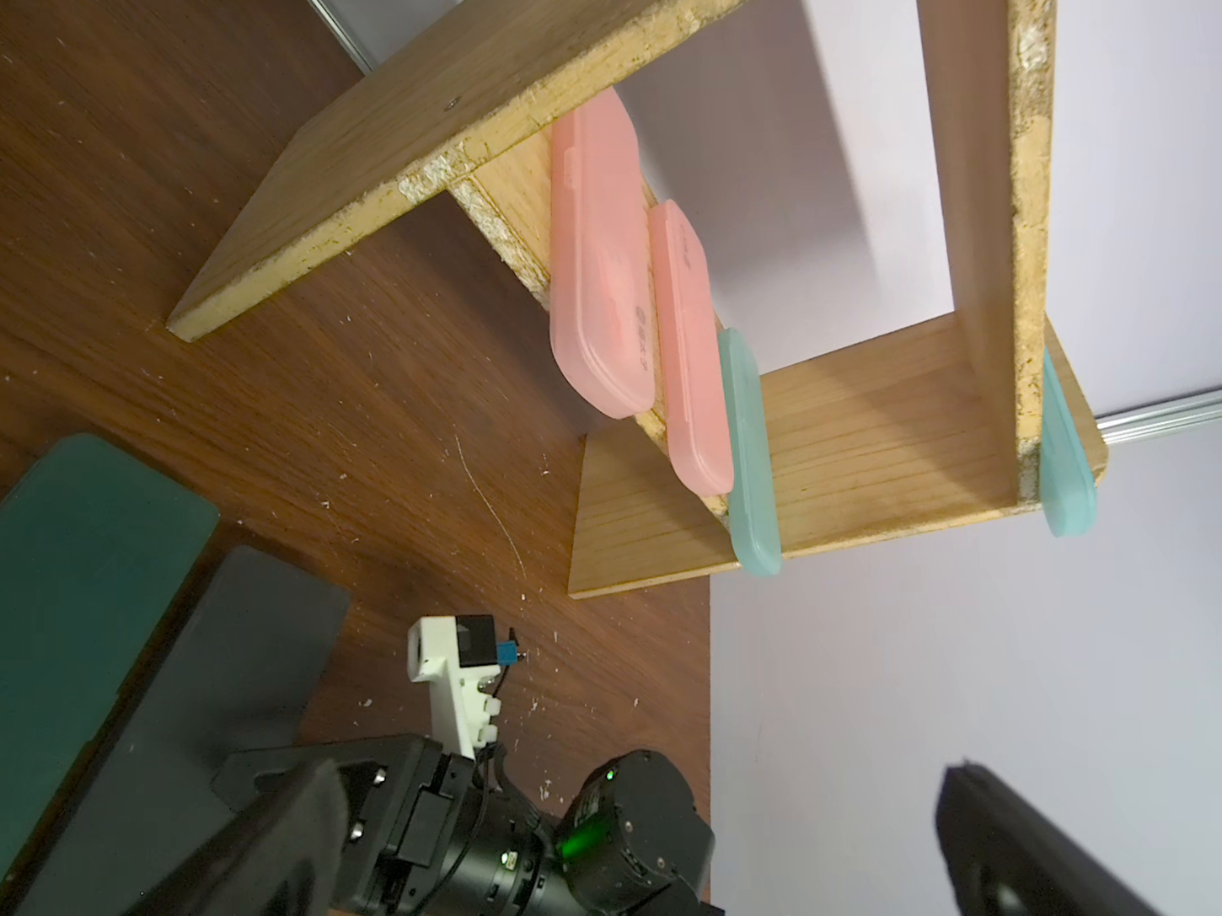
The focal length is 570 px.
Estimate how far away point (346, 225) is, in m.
0.262
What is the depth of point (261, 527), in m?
0.341
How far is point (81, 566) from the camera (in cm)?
24.6
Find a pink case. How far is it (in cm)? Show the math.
Position in the image: (693, 380)
Edges: (669, 201), (706, 496)
Apparent size = √((706 - 669)² + (496 - 201)²) = 297 px
Physical size ≈ 21.0 cm
Distance = focal length · physical size / apparent size = 570 · 21.0 / 297 = 40.3 cm
